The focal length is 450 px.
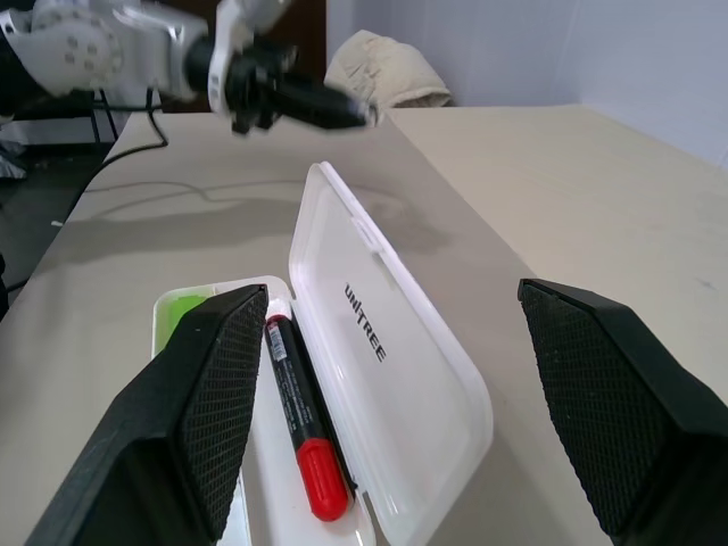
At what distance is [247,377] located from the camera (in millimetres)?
85

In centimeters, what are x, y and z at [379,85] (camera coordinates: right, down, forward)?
(5.0, -42.6, 102.0)

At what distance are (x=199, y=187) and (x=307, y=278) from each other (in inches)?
8.47

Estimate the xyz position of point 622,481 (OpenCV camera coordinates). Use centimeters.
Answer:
(3.9, 3.1, 6.5)

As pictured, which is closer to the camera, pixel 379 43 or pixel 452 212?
pixel 452 212

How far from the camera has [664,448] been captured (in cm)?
5.8

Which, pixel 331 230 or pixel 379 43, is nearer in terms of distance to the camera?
pixel 331 230

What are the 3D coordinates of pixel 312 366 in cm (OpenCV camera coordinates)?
(-2.6, 5.4, 25.5)

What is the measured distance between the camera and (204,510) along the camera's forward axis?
0.064 metres

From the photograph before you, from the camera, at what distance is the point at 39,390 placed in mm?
252

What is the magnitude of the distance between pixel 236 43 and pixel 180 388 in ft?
1.016

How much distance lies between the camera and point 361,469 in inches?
8.08

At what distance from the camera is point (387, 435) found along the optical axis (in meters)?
0.198

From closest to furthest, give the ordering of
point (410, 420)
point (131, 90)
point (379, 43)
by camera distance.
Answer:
point (410, 420)
point (131, 90)
point (379, 43)

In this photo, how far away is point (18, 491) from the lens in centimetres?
20.8

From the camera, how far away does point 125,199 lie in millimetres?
424

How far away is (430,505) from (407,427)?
0.030m

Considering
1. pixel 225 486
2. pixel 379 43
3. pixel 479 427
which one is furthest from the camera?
pixel 379 43

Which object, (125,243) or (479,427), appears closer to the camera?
(479,427)

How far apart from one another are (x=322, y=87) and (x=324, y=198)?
106mm

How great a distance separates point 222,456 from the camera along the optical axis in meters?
0.070

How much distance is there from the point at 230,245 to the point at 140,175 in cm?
17.0

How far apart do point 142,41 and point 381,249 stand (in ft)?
0.823
